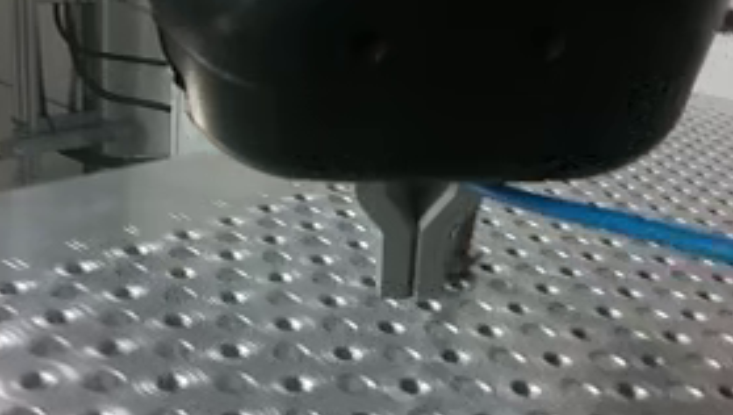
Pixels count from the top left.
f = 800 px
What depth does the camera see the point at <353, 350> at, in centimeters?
about 20.1 centimeters
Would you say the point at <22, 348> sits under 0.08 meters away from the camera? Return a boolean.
false
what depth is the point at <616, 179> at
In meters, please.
about 0.381 meters
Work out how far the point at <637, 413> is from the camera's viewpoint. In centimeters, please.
about 19.1 centimeters
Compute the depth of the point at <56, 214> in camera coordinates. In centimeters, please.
about 25.5 centimeters
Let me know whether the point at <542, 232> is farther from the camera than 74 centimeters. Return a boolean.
false
